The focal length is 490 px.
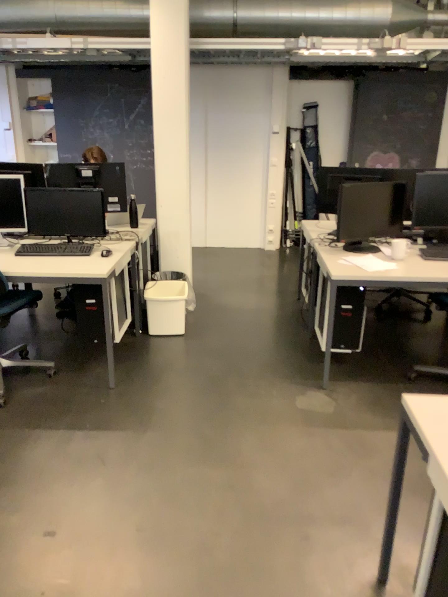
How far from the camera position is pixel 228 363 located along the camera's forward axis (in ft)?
10.8

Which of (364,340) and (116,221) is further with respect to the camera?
(116,221)

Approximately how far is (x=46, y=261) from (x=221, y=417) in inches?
53.4

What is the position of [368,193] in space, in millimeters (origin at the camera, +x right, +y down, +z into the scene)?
(944, -638, 3201)

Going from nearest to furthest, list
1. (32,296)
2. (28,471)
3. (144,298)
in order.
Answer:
(28,471)
(32,296)
(144,298)

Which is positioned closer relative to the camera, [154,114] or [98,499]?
[98,499]

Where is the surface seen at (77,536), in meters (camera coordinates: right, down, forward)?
(-0.56, 0.94, 1.90)

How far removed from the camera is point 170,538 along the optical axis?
1.90 m

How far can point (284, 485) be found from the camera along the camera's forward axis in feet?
7.20

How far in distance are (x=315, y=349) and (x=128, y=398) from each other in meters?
1.36

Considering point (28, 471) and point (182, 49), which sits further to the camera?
point (182, 49)

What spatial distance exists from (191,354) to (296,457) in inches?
49.4

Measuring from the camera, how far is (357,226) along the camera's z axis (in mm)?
3203

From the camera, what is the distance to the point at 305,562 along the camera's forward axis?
1.80 metres

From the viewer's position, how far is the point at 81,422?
2.63m

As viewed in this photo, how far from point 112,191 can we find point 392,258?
2048 mm

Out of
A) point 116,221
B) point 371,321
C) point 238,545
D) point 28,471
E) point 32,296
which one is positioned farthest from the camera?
point 116,221

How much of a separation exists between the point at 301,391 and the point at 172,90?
2523 mm

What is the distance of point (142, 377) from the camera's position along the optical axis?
10.2 ft

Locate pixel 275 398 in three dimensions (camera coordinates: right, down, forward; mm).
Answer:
(306, 626, 2891)

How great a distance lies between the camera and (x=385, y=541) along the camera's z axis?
66.2 inches

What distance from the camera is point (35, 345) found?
3.40m

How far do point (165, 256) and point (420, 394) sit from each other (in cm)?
286
